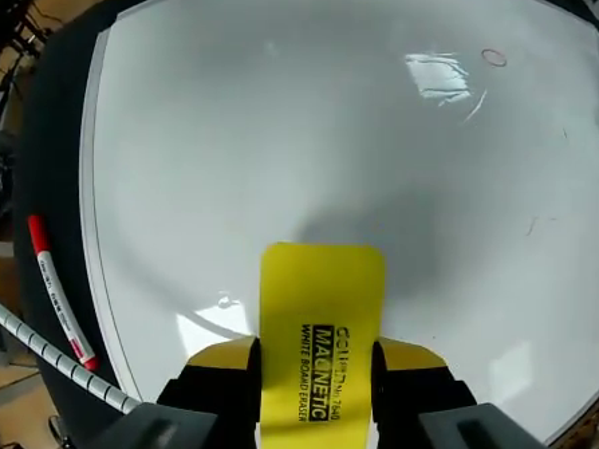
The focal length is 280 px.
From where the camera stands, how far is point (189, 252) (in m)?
0.172

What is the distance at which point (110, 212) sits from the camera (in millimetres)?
175

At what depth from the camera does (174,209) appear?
175 mm

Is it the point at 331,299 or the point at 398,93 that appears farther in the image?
the point at 398,93

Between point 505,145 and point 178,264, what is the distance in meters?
0.263

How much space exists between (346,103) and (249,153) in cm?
7.5

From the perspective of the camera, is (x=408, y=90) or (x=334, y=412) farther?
(x=408, y=90)

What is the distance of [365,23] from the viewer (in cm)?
19.1

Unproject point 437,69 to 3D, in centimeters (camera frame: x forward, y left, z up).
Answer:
(18.6, -11.2, 12.8)

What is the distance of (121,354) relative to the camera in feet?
0.538

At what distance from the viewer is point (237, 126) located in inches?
7.10

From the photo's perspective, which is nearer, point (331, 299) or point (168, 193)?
point (331, 299)

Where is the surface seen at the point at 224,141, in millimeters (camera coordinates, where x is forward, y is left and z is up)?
(179, 51, 55)

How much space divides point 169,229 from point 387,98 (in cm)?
17.7

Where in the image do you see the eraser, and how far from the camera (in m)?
[322,349], 0.097 m

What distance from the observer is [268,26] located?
191 millimetres

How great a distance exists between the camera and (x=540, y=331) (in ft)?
0.536

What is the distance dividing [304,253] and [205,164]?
111mm
